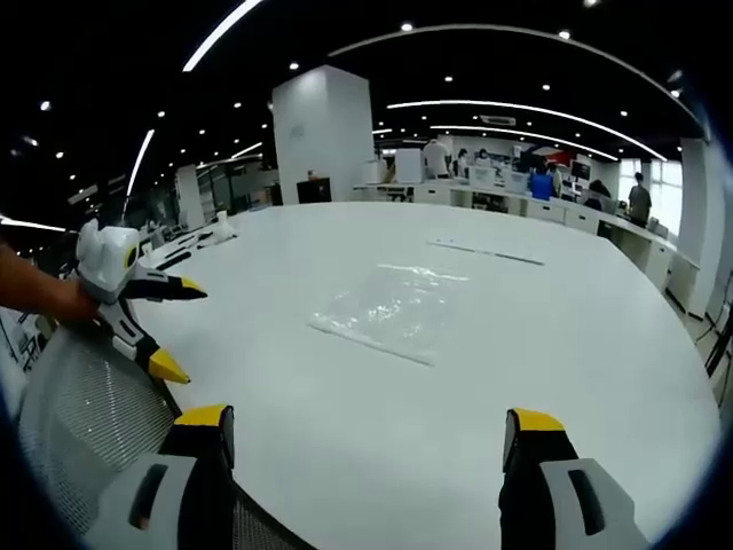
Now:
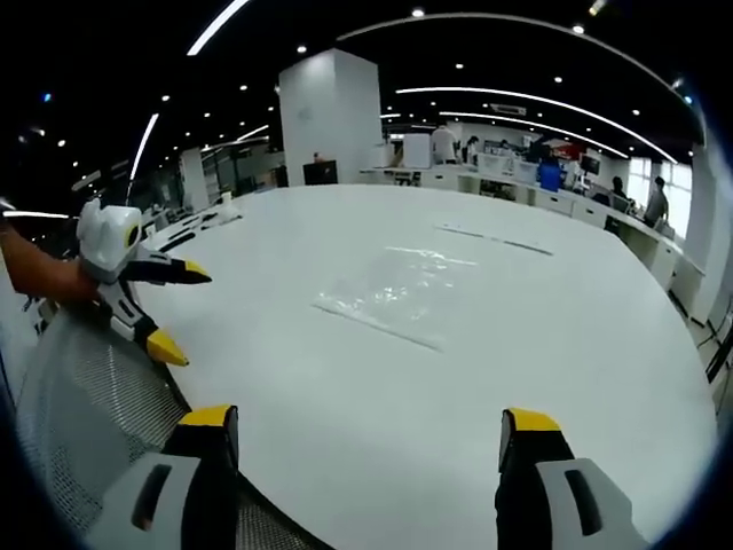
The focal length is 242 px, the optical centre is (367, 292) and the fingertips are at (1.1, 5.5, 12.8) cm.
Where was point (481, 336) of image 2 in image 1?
[474, 350]
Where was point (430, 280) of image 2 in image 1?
[422, 296]
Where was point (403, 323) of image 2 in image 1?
[397, 340]
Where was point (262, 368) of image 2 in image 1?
[259, 385]
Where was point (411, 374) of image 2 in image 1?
[405, 390]
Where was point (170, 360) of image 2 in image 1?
[171, 378]
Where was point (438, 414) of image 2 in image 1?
[432, 428]
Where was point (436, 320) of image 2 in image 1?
[430, 336]
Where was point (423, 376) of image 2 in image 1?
[416, 392]
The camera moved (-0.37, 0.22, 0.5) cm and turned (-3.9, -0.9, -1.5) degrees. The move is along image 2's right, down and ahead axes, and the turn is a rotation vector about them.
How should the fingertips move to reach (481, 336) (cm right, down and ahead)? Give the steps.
In image 1: (474, 350)
Lens distortion: small
With the camera's turn undone = (474, 350) rotated by (3.9, 0.9, 1.5) degrees = (476, 336)
Shift in x = 476 - 481 = -5 px, too small to triangulate
Depth: about 24.3 cm
Right of the camera: about 12.6 cm
Down from the camera: about 4.8 cm
From the fingertips = (right, down, depth) - fingertips = (12.6, 4.8, 24.3) - (1.1, 5.5, 12.8) = (11.5, -0.7, 11.5) cm
Would closing now pinch that exact spot? no
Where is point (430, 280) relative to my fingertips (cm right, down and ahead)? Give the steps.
In image 1: (422, 296)
Lens distortion: small
With the camera's turn undone = (422, 296) rotated by (3.9, 0.9, 1.5) degrees = (426, 281)
Shift in x = 426 - 430 = -4 px, too small to triangulate
Depth: about 34.8 cm
Right of the camera: about 9.2 cm
Down from the camera: about -1.9 cm
From the fingertips = (right, down, depth) - fingertips = (9.2, -1.9, 34.8) - (1.1, 5.5, 12.8) = (8.1, -7.4, 22.0) cm
Would closing now pinch that exact spot? no
